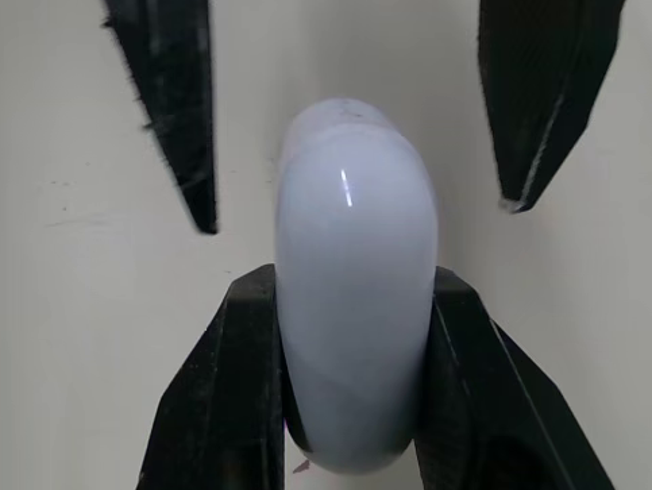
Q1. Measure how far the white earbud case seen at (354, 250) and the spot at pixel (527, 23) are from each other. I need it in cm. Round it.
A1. 5 centimetres

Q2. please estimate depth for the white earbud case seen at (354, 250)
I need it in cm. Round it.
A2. 6 centimetres

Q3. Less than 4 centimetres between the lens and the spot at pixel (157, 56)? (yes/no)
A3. no

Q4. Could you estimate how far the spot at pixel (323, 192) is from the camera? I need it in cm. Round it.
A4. 6 centimetres

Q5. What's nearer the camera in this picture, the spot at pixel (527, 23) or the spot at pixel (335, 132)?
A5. the spot at pixel (335, 132)

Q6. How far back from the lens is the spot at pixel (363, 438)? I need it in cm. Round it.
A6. 7 centimetres

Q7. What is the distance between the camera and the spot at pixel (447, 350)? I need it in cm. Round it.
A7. 7 centimetres

